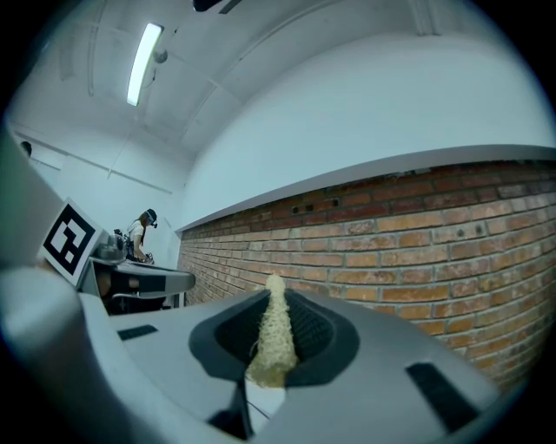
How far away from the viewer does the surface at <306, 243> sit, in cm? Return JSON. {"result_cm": 55.7}
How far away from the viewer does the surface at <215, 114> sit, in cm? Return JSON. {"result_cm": 154.9}
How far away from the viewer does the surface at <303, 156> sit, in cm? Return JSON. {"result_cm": 49.7}
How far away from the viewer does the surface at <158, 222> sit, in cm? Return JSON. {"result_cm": 183.7}
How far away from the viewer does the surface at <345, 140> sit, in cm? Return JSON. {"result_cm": 39.4}
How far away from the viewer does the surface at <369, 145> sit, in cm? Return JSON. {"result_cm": 33.6}
